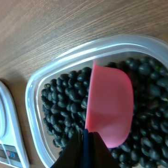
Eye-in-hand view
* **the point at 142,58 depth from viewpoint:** 120 mm
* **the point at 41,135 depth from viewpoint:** 173 mm
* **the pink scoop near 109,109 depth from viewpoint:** 108 mm
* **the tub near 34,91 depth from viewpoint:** 167 mm
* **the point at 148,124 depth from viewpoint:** 124 mm
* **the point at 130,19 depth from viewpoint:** 159 mm
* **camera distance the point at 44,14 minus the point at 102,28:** 63 mm
